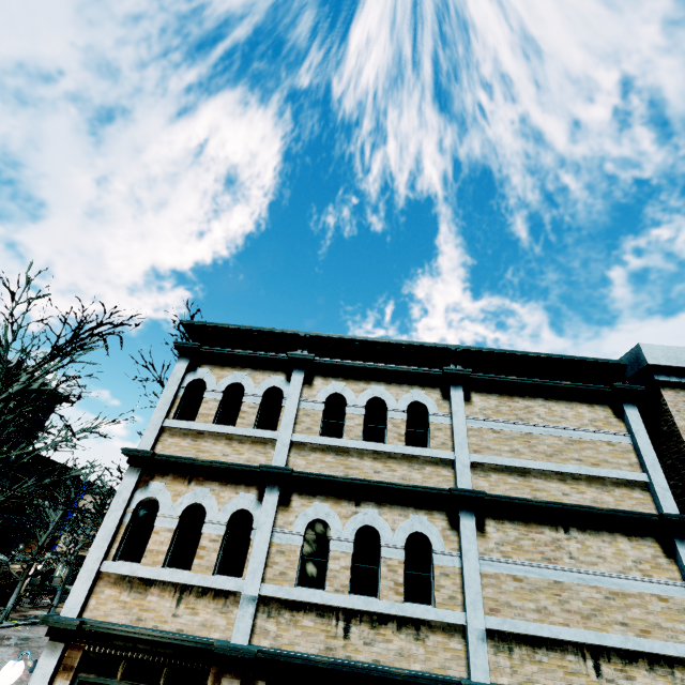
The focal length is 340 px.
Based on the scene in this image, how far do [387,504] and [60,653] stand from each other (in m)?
5.97

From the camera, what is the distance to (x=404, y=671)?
5.41 meters

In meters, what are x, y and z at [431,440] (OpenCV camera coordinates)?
(2.02, 2.22, 7.75)

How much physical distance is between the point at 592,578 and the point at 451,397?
4.07 meters

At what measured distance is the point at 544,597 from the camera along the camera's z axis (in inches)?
241

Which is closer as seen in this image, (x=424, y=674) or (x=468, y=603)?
(x=424, y=674)

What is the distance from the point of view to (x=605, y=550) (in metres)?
6.52

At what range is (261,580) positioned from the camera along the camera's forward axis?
20.3ft

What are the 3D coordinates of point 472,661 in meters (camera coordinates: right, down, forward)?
(2.09, 5.14, 5.51)

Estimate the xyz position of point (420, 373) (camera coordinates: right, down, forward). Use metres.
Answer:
(1.94, 0.76, 8.57)

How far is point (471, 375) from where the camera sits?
8484 mm

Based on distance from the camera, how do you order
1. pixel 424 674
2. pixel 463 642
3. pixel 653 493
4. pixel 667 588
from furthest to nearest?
pixel 653 493 → pixel 667 588 → pixel 463 642 → pixel 424 674

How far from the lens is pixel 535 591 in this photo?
6.16 meters

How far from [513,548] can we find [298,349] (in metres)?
6.26

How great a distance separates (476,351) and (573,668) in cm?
598

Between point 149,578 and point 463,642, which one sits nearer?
point 463,642

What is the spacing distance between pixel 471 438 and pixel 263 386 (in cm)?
506

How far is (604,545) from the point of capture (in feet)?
21.6

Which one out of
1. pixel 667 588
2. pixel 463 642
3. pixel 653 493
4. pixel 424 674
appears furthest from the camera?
pixel 653 493

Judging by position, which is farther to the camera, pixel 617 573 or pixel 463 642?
pixel 617 573

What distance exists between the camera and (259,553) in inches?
251

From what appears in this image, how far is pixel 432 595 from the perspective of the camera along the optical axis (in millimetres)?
6246

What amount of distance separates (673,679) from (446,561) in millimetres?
3728
